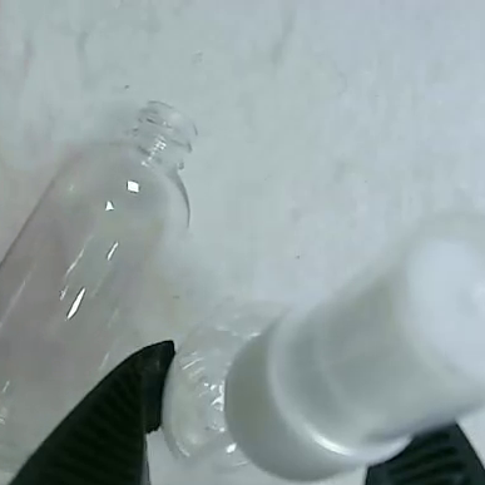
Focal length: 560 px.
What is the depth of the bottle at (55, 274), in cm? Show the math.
Physical span ≈ 4.7 cm
Opposite edges: (11, 247), (127, 318)
Span in pixels = √((127 − 11)² + (318 − 247)²) = 136 px
Distance from the camera = focal length × physical span / span in pixels = 560 × 4.7 / 136 = 19.4 cm
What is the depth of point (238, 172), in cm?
20.6
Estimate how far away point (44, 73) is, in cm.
20.7
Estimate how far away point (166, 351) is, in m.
0.133
